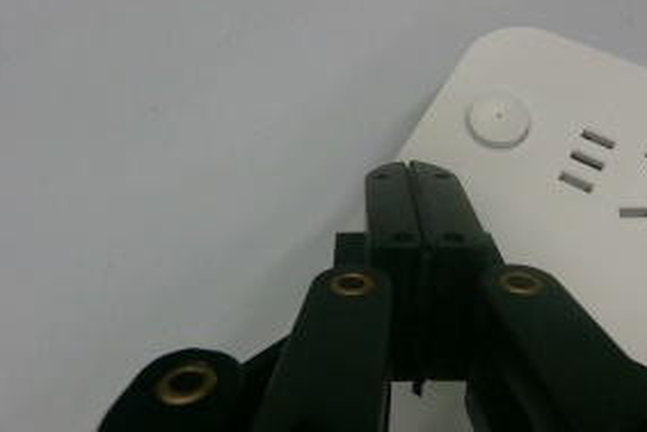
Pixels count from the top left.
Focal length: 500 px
(1) Judging by the image, how wide do you think the round button at x=499, y=117 is?
Solution: 0.6in.
(2) How far is the round button at x=499, y=117 from where the picture was taken?
Solution: 4.8in.
(3) how far away is the white power strip at x=586, y=147 from the camera in this shot
Solution: 4.7in.
